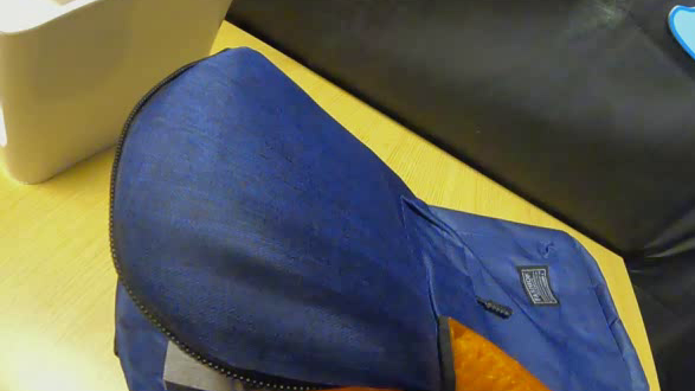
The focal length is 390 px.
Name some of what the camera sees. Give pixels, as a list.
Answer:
- schoolbag (539, 284)

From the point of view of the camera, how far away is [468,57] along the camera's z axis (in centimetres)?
41.0

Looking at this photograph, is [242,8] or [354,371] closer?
[354,371]

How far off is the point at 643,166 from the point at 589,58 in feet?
0.64

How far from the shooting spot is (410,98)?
470 mm

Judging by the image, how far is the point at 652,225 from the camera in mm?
451

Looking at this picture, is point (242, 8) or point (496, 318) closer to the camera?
point (496, 318)

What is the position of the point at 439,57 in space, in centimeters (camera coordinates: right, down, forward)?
(10.7, -19.1, 42.4)

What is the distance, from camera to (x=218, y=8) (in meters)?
0.27

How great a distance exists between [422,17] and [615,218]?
43.5cm

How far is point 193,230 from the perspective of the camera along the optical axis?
0.345 ft

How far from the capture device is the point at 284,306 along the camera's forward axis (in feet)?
0.34

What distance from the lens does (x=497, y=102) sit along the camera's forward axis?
0.43 m

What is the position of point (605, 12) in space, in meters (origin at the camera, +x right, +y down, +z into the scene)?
(0.283, -0.238, 0.310)

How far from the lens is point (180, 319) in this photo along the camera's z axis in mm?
98

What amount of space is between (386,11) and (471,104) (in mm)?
173

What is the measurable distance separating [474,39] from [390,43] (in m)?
0.10

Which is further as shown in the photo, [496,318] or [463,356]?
[496,318]
